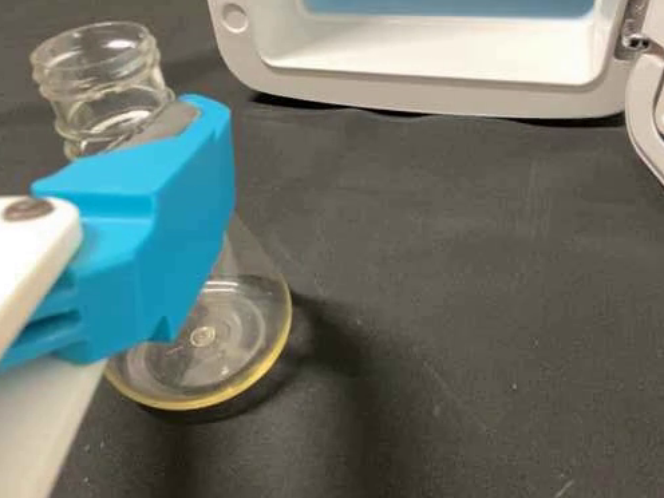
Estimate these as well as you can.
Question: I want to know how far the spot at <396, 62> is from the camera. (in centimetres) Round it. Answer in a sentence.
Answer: The camera is separated from the spot at <396, 62> by 37 centimetres.

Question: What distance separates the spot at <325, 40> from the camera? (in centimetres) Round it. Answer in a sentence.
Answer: The spot at <325, 40> is at a depth of 40 centimetres.

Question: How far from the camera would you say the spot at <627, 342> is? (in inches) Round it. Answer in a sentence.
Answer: Looking through the camera, the spot at <627, 342> is about 9 inches away.

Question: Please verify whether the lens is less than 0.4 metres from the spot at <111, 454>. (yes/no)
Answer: Yes.

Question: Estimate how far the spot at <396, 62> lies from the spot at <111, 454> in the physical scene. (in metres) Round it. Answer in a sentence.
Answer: As the crow flies, the spot at <111, 454> to the spot at <396, 62> is 0.28 metres.

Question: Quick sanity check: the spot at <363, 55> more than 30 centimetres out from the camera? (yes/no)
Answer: Yes.

